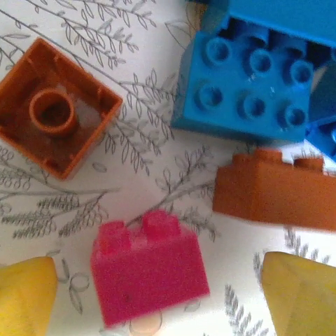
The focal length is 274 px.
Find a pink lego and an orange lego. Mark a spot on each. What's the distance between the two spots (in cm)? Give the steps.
Pink lego: pixel (148, 274), depth: about 7.6 cm
Orange lego: pixel (277, 191), depth: about 8.7 cm
Gap across the image: about 4.7 cm
Depth gap = 8.7 - 7.6 = 1.1 cm
Straight-line distance = sqrt(gap across the image^2 + depth gap^2) = sqrt(4.7^2 + 1.1^2) = 4.8 cm
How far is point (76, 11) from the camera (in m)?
0.11
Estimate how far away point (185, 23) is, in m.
0.12
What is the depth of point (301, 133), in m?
0.10
